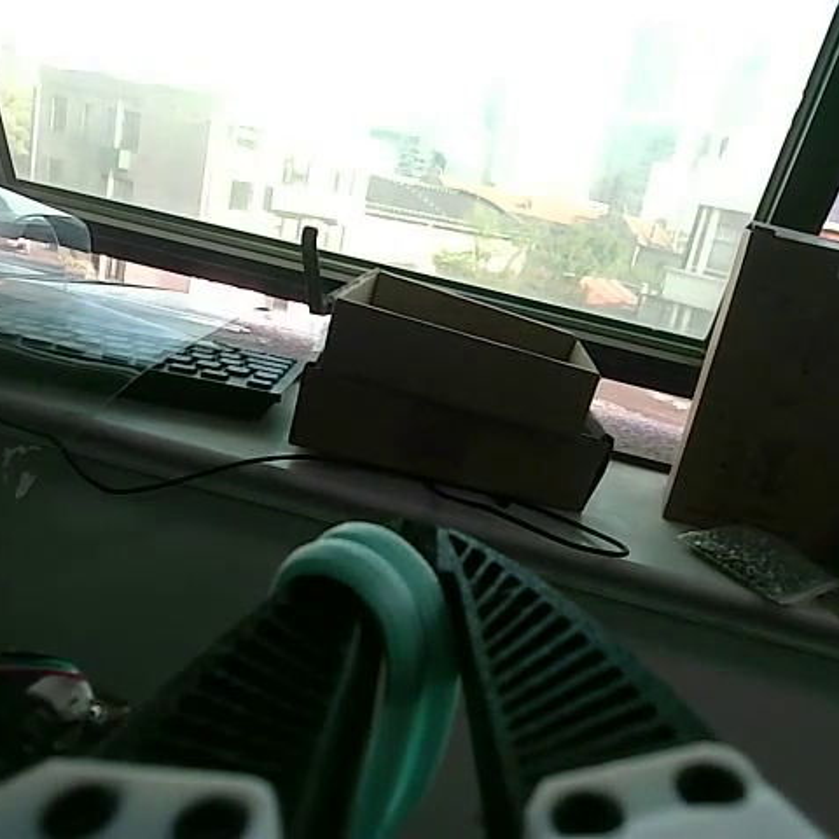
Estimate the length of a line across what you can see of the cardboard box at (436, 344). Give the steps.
Real size ≈ 15.9 cm
Edges: (333, 315), (593, 390)
Apparent size = sqrt((593 - 333)^2 + (390 - 315)^2) = 271 px
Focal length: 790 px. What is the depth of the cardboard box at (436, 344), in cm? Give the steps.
Depth = focal length * real size / apparent size = 790 * 15.9 / 271 = 46.4 cm
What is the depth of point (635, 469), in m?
0.626
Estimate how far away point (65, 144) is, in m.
0.945
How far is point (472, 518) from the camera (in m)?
0.476
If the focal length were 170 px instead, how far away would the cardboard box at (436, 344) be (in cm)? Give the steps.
Depth = focal length * real size / apparent size = 170 * 15.9 / 271 = 10.0 cm
